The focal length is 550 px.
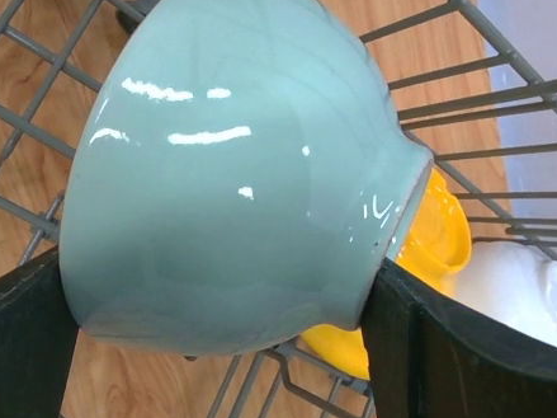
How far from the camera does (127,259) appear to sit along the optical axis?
0.371ft

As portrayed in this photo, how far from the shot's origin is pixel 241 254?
0.376ft

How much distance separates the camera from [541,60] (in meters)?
0.419

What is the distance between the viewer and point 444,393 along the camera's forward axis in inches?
3.53

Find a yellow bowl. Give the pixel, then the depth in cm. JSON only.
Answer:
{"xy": [440, 233], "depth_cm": 25.0}

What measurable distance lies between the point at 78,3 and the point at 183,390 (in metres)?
0.211

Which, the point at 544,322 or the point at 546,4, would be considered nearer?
the point at 544,322

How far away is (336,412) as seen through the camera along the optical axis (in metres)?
0.333

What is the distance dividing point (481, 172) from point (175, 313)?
0.371 metres

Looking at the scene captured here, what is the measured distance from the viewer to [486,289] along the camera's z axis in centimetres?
29.4

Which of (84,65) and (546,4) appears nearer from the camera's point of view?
(84,65)

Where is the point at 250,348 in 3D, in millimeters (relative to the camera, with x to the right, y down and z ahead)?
(-7, 34, 133)

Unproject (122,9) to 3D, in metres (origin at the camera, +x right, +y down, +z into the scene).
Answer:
(-0.073, -0.093, 0.246)

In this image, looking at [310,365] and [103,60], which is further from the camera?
[310,365]

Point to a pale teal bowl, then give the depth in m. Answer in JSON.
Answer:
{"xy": [230, 160], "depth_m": 0.109}

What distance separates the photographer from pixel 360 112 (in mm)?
119

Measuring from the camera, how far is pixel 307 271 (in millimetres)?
121

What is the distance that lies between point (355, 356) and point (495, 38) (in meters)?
0.135
